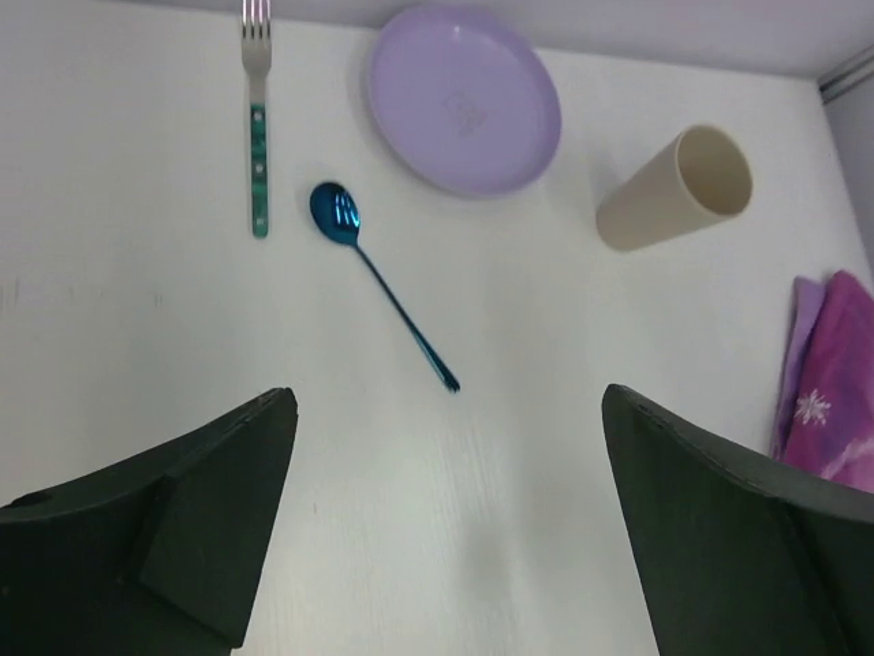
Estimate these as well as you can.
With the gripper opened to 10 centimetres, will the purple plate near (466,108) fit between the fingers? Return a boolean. False
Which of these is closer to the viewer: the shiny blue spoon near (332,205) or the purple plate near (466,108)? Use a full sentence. In the depth comparison of the shiny blue spoon near (332,205) and the purple plate near (466,108), the closer one is the shiny blue spoon.
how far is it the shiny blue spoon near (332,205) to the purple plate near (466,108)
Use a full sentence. The direct distance between the shiny blue spoon near (332,205) and the purple plate near (466,108) works out to 7.4 inches.
